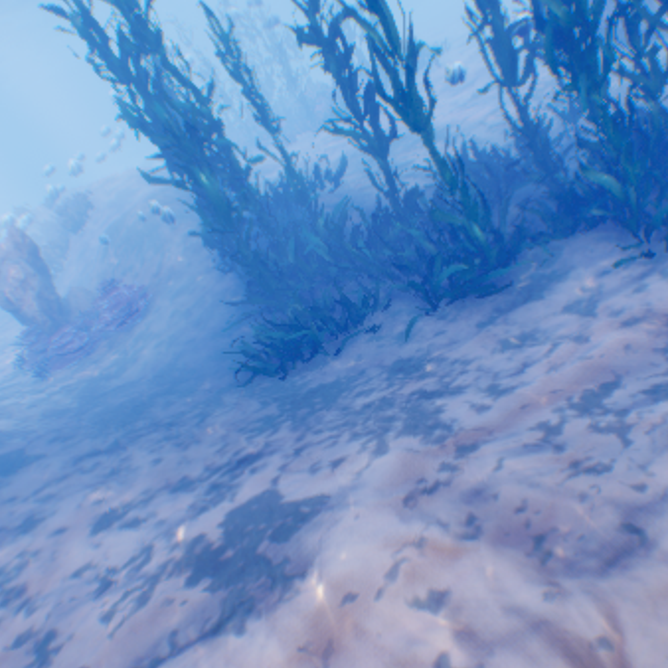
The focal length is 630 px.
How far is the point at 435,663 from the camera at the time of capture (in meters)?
3.53

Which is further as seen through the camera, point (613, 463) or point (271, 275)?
point (271, 275)

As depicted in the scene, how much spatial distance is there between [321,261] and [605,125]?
5.22 m

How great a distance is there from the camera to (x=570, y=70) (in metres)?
7.35

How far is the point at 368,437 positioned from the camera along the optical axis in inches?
231

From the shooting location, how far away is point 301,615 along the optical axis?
13.4 feet

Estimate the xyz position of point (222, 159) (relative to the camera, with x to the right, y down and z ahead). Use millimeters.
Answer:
(-1785, -2830, 10520)

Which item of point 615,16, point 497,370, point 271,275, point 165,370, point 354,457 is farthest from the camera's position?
point 165,370

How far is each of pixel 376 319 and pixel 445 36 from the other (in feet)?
99.5

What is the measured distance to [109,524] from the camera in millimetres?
6274

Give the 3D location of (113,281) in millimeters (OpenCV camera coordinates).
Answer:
(-5252, -1225, 15579)

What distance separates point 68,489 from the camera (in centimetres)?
733

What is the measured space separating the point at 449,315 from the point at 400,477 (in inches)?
157

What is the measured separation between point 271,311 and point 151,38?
14.9 feet

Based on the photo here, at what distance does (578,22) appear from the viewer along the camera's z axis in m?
6.93

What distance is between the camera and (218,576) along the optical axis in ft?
15.6

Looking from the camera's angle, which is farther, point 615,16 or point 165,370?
point 165,370

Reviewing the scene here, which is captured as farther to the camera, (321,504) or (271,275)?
(271,275)

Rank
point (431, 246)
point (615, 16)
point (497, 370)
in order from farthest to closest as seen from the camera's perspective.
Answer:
point (431, 246), point (615, 16), point (497, 370)

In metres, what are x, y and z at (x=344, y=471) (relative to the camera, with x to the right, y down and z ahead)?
(0.11, 1.17, 5.30)

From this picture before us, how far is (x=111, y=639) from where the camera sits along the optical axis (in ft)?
15.4

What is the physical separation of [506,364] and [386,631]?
3679mm

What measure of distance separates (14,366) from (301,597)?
14225 millimetres
